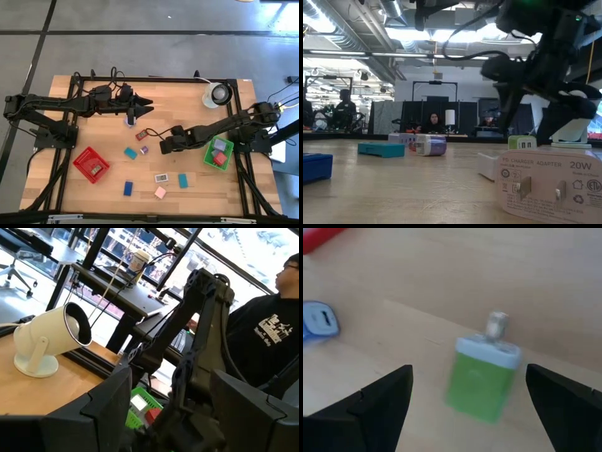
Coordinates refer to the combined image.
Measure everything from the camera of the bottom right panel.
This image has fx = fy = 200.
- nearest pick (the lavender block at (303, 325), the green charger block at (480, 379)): The green charger block
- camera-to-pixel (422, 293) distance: 13.9 cm
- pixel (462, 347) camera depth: 10.2 cm
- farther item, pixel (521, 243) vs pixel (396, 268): Pixel (396, 268)
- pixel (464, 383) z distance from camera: 10.4 cm
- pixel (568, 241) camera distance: 10.8 cm
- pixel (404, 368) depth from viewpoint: 10.0 cm
